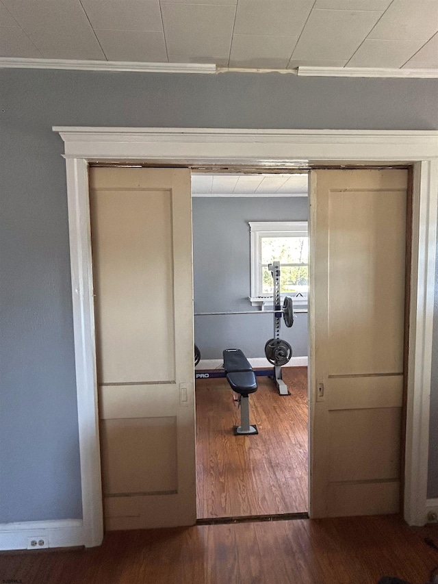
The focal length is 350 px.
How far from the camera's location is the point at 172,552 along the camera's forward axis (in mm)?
1836

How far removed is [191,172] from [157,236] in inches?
16.1

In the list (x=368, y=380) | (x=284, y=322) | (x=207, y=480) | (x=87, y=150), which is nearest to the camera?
(x=87, y=150)

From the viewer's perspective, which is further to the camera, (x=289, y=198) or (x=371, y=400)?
(x=289, y=198)

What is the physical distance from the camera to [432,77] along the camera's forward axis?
1.79m

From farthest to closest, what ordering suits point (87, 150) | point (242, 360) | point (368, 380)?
point (242, 360) → point (368, 380) → point (87, 150)

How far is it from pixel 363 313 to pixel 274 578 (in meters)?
1.41

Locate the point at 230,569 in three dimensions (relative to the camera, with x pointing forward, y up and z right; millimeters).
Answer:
(1729, -1381, 56)

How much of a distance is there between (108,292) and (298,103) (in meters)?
1.39

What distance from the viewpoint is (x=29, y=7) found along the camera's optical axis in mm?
1292

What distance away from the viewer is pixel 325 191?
194 cm

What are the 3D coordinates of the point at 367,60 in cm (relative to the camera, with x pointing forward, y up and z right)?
(167, 111, 71)

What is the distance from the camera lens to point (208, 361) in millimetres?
4898

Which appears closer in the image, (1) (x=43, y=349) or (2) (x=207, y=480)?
(1) (x=43, y=349)

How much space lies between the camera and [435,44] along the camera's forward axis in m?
1.54

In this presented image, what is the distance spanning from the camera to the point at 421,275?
1872 millimetres

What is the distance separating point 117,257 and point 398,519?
87.0 inches

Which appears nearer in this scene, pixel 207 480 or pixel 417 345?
pixel 417 345

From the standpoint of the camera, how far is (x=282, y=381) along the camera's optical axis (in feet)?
14.8

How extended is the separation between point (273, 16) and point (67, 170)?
1123 mm

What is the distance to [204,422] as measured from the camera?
137 inches

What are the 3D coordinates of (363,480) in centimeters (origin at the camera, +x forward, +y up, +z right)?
(207, -112, 86)

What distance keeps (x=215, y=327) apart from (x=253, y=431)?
6.06 feet
